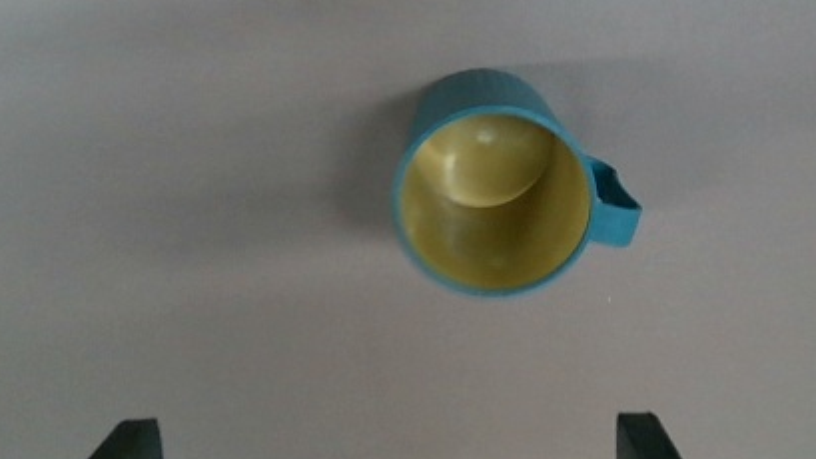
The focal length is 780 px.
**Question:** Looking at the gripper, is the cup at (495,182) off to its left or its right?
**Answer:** Right

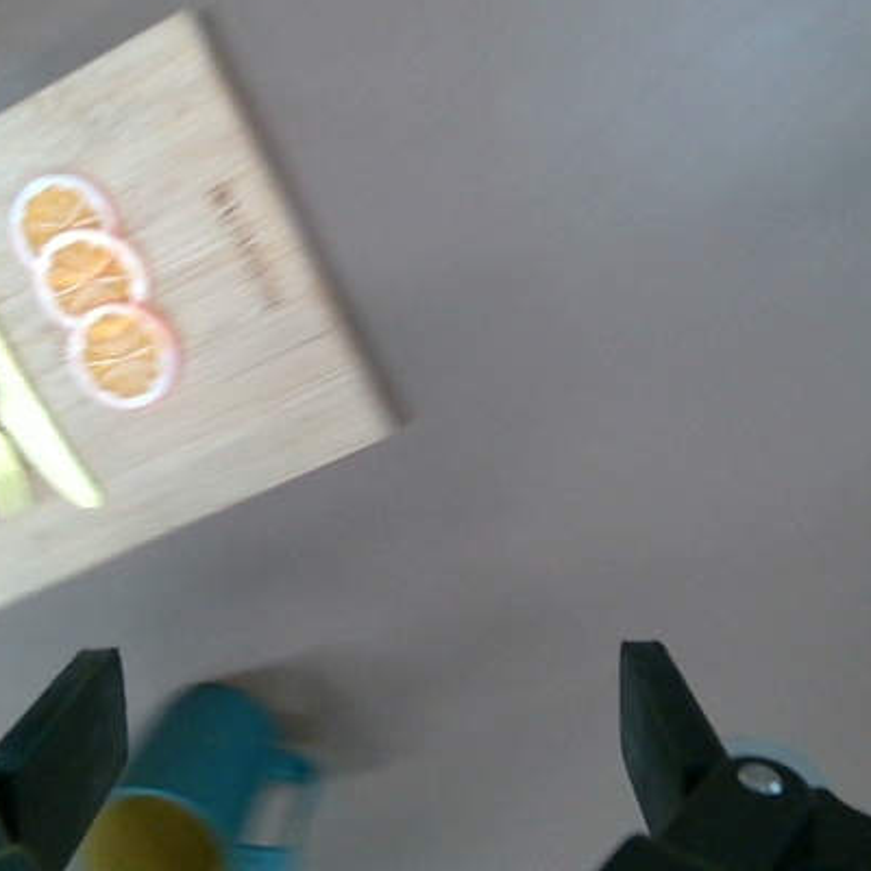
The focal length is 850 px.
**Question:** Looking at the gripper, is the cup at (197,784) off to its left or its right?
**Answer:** Left

